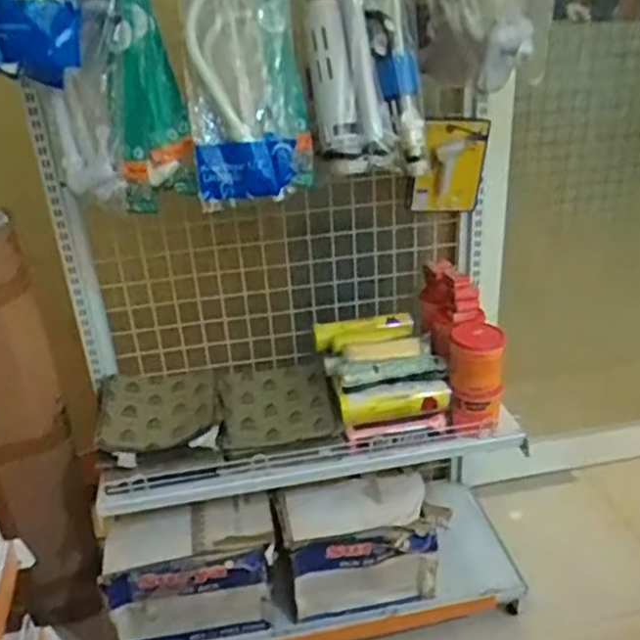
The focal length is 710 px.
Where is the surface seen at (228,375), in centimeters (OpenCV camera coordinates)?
(-22.4, 13.6, 173.0)

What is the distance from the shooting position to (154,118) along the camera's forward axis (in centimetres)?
123.9

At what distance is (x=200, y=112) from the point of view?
1255 millimetres

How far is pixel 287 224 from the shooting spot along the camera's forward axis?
1668 mm

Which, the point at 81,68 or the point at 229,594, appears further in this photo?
the point at 229,594

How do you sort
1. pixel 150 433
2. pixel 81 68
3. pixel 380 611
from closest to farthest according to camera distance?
1. pixel 81 68
2. pixel 150 433
3. pixel 380 611

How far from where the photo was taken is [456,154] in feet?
5.331

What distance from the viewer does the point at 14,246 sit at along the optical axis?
1.587 meters

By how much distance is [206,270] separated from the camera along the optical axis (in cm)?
168.4

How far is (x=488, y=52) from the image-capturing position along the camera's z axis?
123.3 centimetres

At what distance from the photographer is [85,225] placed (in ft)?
5.044

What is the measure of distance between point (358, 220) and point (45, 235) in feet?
2.339

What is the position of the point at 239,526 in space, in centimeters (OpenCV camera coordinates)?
(-17.8, 45.7, 155.0)

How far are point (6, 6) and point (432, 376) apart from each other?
1.045 metres

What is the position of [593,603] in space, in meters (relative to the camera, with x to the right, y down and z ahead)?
(0.732, 0.758, 1.860)

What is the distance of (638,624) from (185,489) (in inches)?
49.38

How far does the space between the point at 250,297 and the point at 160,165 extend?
21.51 inches

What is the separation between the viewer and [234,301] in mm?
1741

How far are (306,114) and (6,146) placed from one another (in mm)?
640

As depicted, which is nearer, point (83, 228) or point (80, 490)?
point (83, 228)

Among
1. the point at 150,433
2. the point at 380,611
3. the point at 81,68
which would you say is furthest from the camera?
the point at 380,611

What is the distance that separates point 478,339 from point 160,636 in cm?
97.0

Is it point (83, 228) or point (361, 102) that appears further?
point (83, 228)
